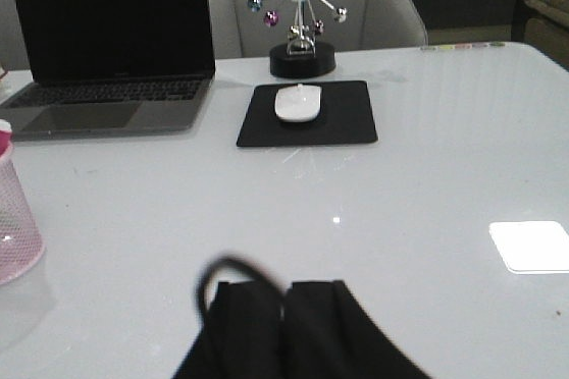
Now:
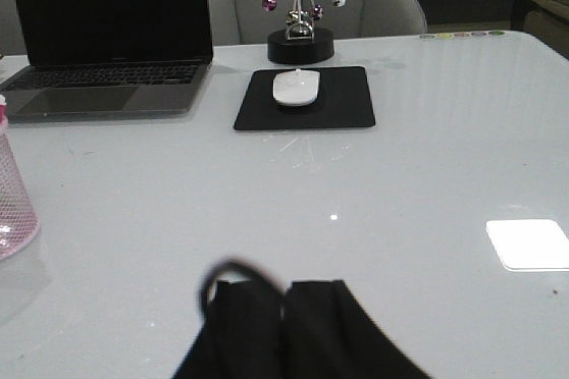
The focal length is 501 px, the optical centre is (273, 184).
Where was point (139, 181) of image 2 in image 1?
[143, 200]
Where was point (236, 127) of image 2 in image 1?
[239, 144]
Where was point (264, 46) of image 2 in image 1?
[266, 59]
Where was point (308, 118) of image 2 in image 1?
[310, 134]
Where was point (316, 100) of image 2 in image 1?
[318, 116]
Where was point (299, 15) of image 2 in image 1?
[300, 30]
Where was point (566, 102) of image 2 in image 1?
[567, 115]
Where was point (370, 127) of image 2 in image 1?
[372, 143]
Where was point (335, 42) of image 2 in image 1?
[337, 55]
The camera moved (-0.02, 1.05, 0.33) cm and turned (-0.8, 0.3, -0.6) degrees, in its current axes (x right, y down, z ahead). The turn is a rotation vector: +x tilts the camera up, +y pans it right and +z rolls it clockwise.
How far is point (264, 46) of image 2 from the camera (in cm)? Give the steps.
In image 1: (266, 59)
Lens distortion: small
With the camera's turn undone = (266, 59) rotated by (0.8, -0.3, 0.6) degrees = (265, 51)
Disparity in y = 51 - 46 = 5 px, too small to triangulate
Estimated depth: about 87.0 cm
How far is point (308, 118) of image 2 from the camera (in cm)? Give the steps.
In image 1: (310, 134)
Lens distortion: small
With the camera's turn undone = (310, 134) rotated by (0.8, -0.3, 0.6) degrees = (308, 127)
Disparity in y = 127 - 118 = 9 px, too small to triangulate
Estimated depth: about 59.4 cm
